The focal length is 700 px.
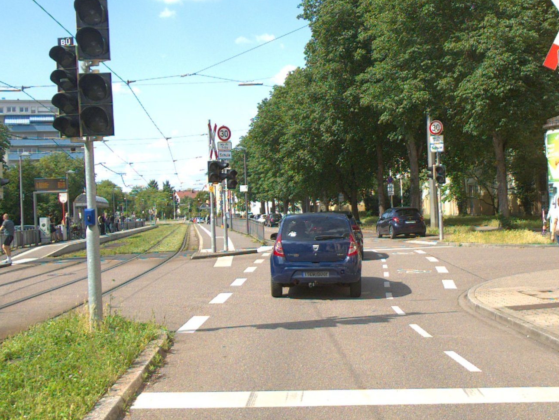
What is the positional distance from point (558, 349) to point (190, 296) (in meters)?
7.21

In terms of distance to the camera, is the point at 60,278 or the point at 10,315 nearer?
the point at 10,315

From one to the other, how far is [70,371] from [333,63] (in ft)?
115

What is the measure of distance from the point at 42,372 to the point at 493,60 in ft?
74.0

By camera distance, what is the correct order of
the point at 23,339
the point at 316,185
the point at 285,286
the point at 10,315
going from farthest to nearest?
the point at 316,185
the point at 285,286
the point at 10,315
the point at 23,339

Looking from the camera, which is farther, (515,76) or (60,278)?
(515,76)

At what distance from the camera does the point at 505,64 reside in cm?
2638

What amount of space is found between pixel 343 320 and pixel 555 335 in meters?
3.14

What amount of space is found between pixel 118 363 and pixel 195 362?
1085mm

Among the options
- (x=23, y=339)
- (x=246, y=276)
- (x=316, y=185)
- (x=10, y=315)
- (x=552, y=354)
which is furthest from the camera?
(x=316, y=185)

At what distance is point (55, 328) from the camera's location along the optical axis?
9.57 meters

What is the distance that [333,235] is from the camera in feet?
41.8

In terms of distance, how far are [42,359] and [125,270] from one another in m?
13.9

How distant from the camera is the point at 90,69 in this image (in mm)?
9001

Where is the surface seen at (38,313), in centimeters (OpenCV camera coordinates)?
(-389, 159, 1156)

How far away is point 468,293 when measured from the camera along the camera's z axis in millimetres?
13299

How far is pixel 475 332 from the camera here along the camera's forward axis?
355 inches

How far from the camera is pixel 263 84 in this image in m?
37.7

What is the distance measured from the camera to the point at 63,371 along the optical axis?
6.40 meters

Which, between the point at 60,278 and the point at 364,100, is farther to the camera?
the point at 364,100

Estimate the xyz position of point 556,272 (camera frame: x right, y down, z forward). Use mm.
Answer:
(6154, 1325, 15204)

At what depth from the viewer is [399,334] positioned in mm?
9000

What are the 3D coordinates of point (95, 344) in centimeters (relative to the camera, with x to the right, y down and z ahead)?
(-205, 143, 798)
